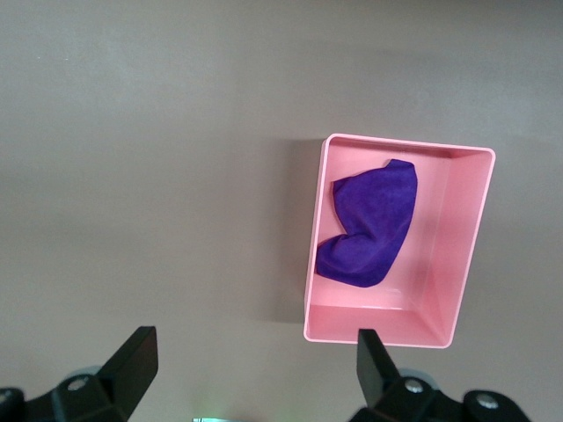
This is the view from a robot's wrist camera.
For this image, determine the depth of the point at (289,296). (Unit: cm) Answer in a sentence. That's 62.3 centimetres.
Estimate the distance that separates the cloth at (369,224) and the tub at (465,238). (Unit: cm) Tell me briefly. Close to 14.6 centimetres.
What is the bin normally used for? It is normally used for holding or storing things.
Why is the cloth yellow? It's purple, not yellow.
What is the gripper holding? The gripper isn't holding anything.
If I'm looking through this camera, how far away is the tub at (465,238)? (Unit: cm) Tell me briefly. About 51.8 centimetres.
